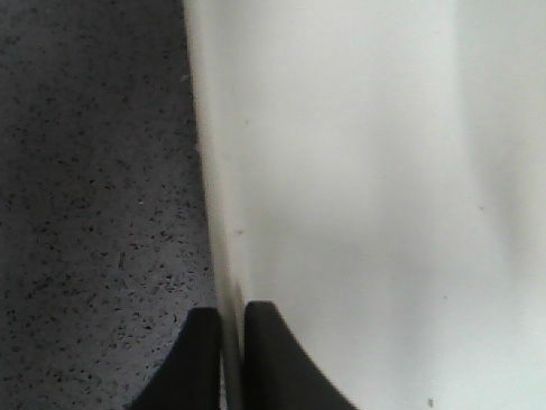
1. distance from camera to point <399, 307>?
16.5 cm
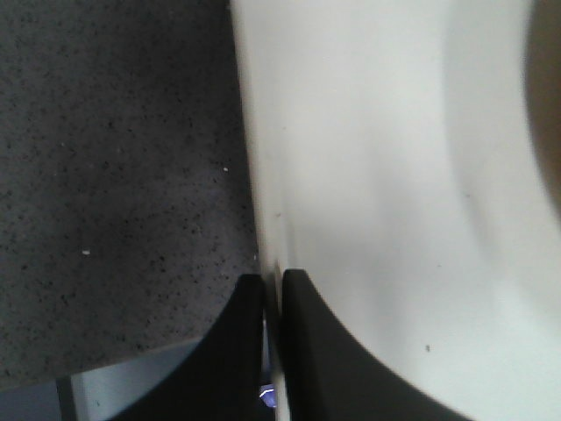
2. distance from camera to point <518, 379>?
14.6 cm
